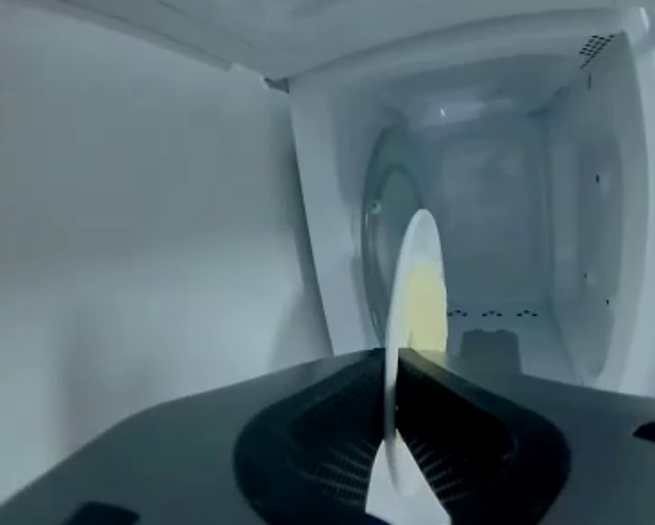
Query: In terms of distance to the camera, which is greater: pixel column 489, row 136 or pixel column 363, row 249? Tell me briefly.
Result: Pixel column 489, row 136 is further away.
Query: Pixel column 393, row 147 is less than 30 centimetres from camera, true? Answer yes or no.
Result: yes
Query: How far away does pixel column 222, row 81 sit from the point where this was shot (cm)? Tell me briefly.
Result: Its depth is about 13.6 centimetres.
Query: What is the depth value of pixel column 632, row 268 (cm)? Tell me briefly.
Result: That's 9.6 centimetres.
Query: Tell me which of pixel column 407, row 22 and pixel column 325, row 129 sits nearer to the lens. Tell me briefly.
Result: The nearer one is pixel column 407, row 22.
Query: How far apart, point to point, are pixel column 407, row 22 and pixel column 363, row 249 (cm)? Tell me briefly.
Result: About 14.1 centimetres, straight-line.
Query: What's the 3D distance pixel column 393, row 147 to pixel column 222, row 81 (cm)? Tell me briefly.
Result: It's about 16.3 centimetres.
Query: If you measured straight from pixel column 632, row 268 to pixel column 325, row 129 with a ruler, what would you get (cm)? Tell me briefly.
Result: That's roughly 20.9 centimetres.
